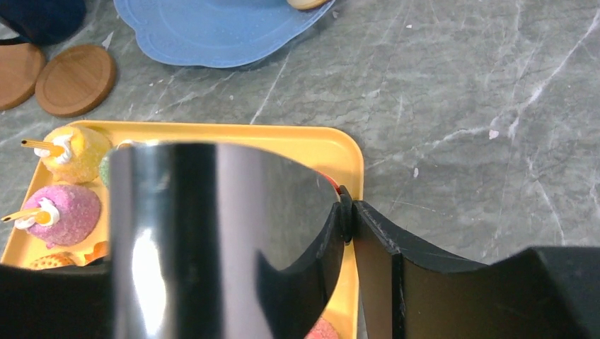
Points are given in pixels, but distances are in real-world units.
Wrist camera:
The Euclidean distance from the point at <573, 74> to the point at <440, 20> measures 126 mm.
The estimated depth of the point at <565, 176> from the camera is 243 mm.
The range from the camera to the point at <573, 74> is 269 mm.
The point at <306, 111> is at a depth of 290 mm.
